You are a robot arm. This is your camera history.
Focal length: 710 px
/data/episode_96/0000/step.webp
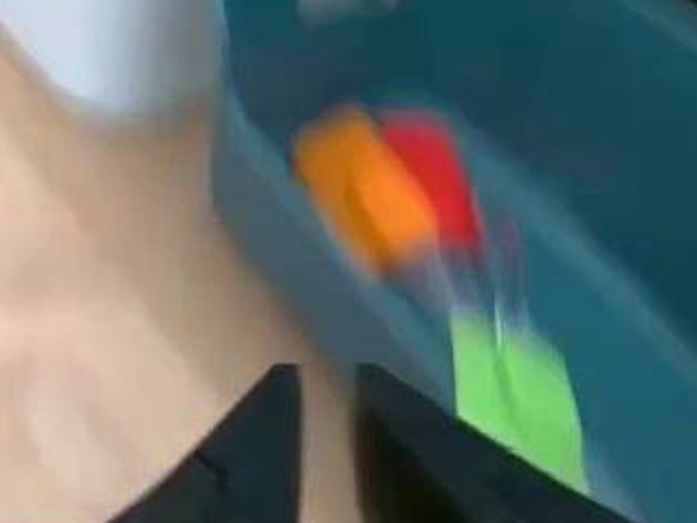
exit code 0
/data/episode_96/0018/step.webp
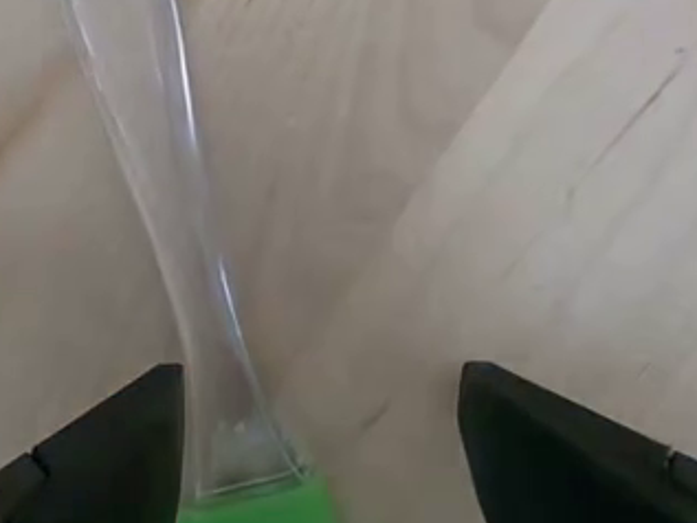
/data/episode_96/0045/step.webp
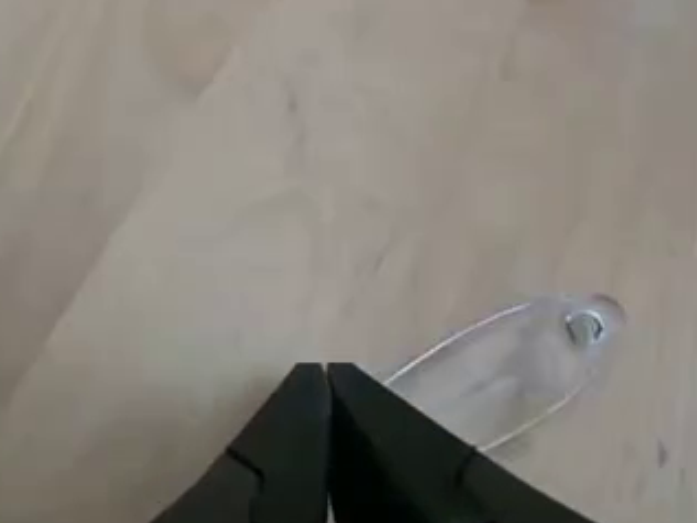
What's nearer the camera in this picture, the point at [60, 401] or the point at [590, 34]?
Pretty sure it's the point at [60, 401].
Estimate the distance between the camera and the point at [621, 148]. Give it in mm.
Roughly 156 millimetres.
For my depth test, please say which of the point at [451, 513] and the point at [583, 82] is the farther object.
The point at [583, 82], by depth.
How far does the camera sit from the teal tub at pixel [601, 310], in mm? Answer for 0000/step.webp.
It's 259 millimetres away.
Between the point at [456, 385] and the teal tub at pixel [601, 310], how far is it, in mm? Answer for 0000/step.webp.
They're about 115 millimetres apart.
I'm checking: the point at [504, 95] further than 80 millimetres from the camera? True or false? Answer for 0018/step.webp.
true
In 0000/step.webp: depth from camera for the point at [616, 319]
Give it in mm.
It's about 259 millimetres away.
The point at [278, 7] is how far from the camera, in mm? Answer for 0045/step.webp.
135 millimetres.
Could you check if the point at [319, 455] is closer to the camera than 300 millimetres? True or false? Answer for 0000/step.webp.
true
